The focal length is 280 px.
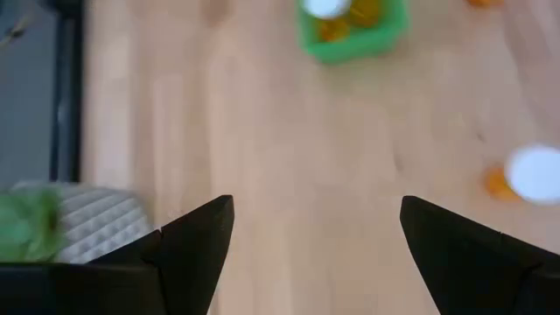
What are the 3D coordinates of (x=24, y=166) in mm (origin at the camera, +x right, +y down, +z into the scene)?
(-458, 12, 498)

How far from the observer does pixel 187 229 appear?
0.260 ft

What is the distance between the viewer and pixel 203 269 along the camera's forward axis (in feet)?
0.283

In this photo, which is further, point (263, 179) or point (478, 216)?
point (263, 179)

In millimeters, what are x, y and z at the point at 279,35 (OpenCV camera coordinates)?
(-4, -179, 404)

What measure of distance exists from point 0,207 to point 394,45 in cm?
46.7

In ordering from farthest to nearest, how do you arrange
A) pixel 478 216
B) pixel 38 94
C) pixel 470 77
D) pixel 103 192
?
pixel 38 94
pixel 103 192
pixel 470 77
pixel 478 216

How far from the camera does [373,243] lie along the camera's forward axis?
31.7cm

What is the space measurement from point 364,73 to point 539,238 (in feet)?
0.830

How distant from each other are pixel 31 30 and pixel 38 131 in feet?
0.744

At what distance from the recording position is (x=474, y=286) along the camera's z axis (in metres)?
0.066

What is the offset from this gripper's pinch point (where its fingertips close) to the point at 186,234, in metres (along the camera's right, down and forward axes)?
(-0.036, 0.001, -0.032)

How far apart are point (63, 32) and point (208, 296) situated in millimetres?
659

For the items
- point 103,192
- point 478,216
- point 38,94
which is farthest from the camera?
point 38,94

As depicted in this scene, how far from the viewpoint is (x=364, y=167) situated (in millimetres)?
336

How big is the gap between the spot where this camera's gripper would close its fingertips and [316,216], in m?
0.238

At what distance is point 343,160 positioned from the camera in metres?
0.345

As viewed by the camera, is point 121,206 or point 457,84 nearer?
point 457,84

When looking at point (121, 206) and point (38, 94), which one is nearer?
point (121, 206)

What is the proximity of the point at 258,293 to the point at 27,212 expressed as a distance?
0.256m

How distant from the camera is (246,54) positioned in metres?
0.414

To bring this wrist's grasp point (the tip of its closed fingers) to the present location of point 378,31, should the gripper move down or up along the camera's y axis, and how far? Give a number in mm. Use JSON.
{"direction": "up", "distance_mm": 158}

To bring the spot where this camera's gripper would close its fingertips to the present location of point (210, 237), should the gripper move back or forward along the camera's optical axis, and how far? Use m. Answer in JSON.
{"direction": "back", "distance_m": 0.019}

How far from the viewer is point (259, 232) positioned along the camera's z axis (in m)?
0.356

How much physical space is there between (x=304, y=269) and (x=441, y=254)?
274 millimetres

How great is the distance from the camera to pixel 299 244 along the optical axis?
34.0cm

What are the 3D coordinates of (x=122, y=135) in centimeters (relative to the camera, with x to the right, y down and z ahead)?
(-25.6, -4.0, 44.9)
